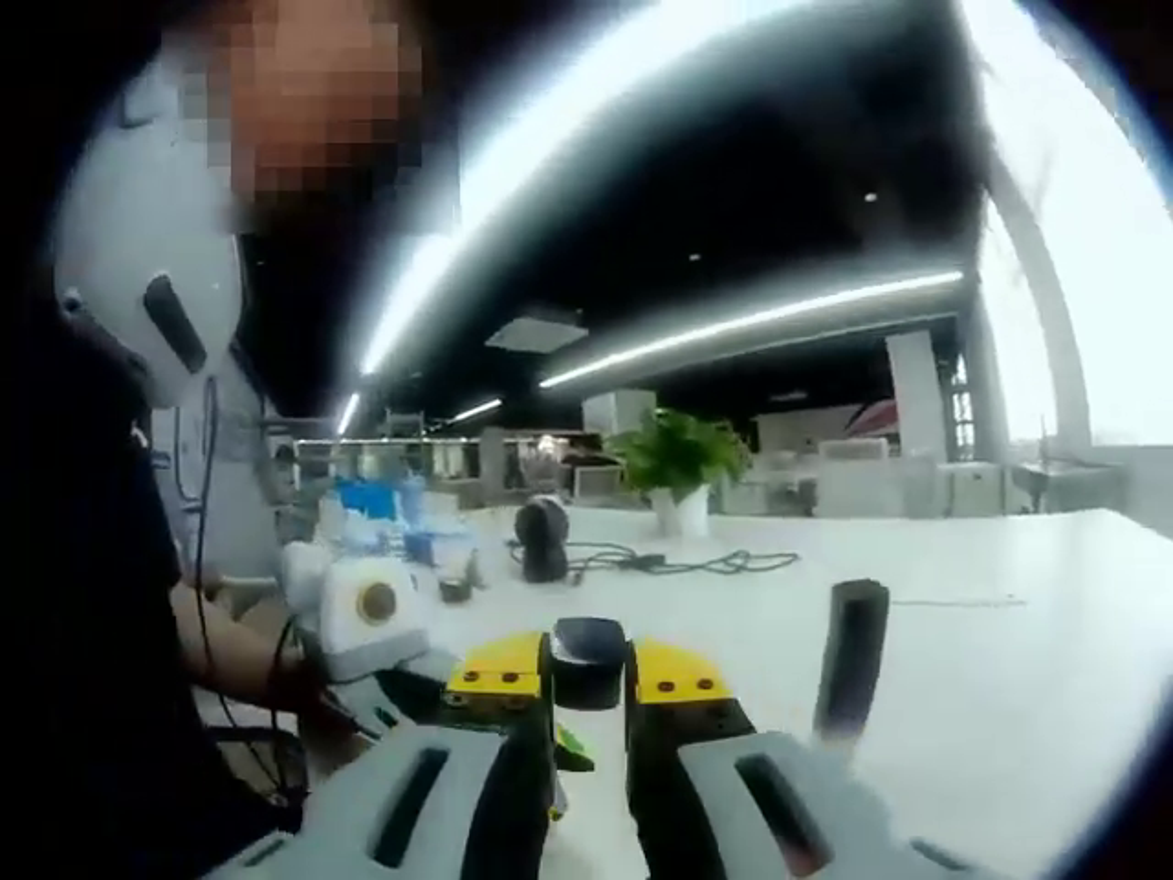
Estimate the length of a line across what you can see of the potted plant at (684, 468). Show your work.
Actual size ≈ 26.9 cm
Edges: (647, 495), (736, 433)
Size in pixels = sqrt((736 - 647)^2 + (495 - 433)^2) = 108 px
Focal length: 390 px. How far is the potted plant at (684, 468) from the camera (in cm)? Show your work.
Distance from the camera = focal length * actual size / size in pixels = 390 * 26.9 / 108 = 97.1 cm
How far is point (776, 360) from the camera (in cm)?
451.0
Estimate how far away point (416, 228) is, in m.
2.14
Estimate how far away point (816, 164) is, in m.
1.62
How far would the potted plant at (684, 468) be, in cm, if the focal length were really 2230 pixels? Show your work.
Distance from the camera = focal length * actual size / size in pixels = 2230 * 26.9 / 108 = 555.4 cm
